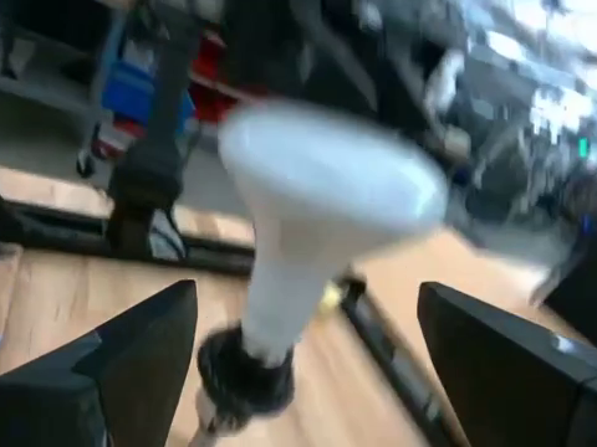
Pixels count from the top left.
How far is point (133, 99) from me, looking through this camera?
It's roughly 221.0 cm from the lens.

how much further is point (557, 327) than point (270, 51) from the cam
Approximately 97.8 cm.

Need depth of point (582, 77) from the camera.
460.3 cm or so.

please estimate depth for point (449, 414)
57.5 cm, roughly.

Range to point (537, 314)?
It's roughly 117.9 cm from the lens.

